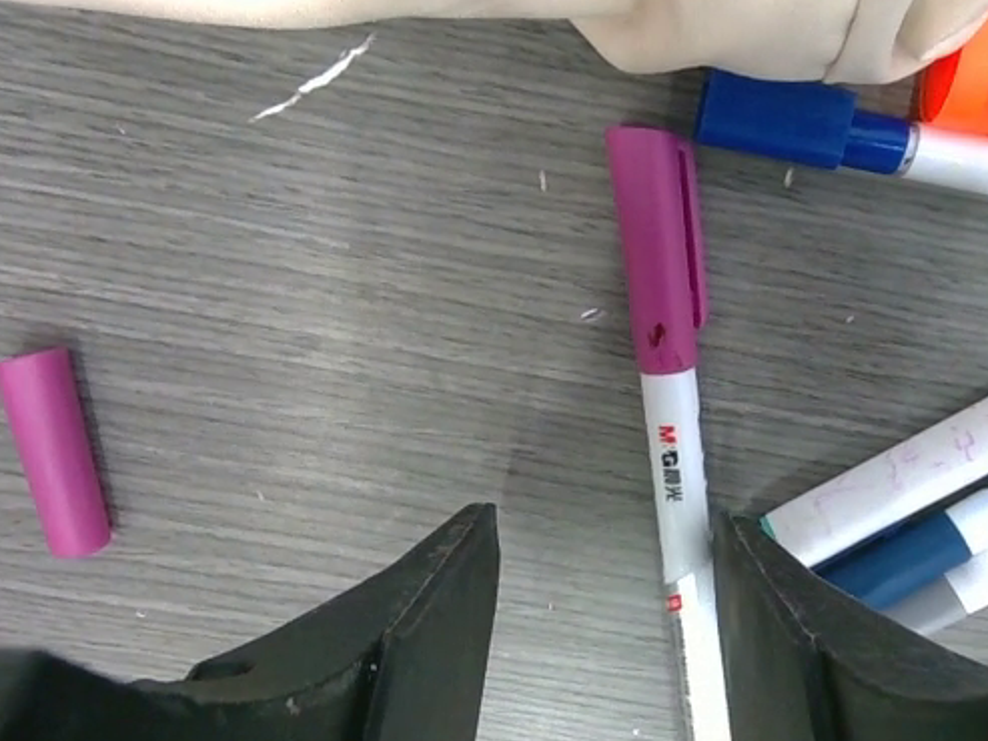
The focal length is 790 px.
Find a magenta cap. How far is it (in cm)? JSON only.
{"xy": [37, 383], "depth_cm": 14.2}
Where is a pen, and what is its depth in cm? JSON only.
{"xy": [650, 163], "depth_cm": 12.6}
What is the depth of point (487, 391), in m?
0.151
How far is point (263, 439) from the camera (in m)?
0.156
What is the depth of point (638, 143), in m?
0.126
